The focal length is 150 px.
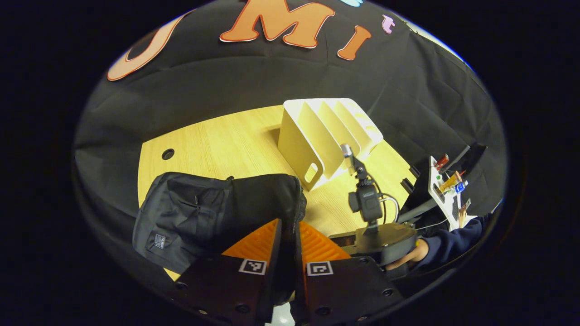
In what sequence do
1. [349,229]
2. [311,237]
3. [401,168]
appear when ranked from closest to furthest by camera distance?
[311,237], [349,229], [401,168]

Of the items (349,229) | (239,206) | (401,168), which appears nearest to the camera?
(239,206)

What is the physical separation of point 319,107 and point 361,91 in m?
0.702

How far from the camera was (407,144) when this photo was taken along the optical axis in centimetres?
89.1

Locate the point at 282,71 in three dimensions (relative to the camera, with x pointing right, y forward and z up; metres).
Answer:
(-0.027, 0.484, 0.450)

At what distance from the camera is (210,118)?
558 mm

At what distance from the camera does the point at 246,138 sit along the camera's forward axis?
20.93 inches

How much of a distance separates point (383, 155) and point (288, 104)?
0.574 m

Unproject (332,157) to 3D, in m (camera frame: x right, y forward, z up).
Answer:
(0.132, 0.417, 0.029)

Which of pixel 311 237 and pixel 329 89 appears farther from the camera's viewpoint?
pixel 329 89

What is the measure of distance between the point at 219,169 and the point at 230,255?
0.403m

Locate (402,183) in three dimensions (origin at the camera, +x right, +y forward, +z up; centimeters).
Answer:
(55.8, 54.7, -9.8)

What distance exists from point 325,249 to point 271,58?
62.3 cm

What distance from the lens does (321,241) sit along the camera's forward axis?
0.098m

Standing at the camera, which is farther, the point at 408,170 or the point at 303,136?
the point at 408,170

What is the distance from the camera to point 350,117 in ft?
1.569

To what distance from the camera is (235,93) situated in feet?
1.635

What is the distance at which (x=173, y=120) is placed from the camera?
1.425 feet

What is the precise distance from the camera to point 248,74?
43.7 cm

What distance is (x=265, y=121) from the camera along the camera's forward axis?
617 millimetres

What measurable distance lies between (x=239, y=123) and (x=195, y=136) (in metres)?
0.197

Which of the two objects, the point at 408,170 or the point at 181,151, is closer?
the point at 181,151

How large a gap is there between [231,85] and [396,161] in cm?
90.6
